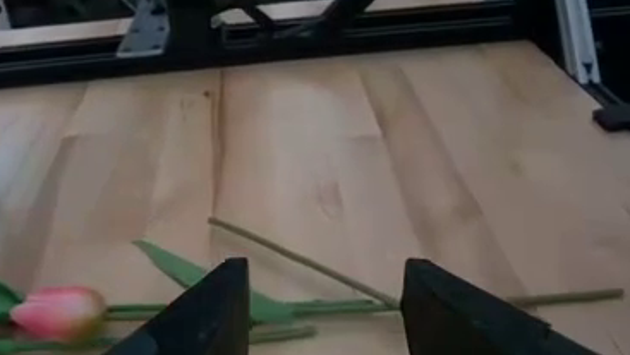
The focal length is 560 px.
(1) At what distance from the camera does the surface at column 136, row 318 appear (centimetres)?
Solution: 31.6 cm
(2) The surface at column 220, row 69 and the surface at column 380, row 144: which is further from the camera?
Solution: The surface at column 220, row 69
(3) What depth does the camera see the surface at column 529, row 110 at (centimetres)?
Solution: 49.0 cm
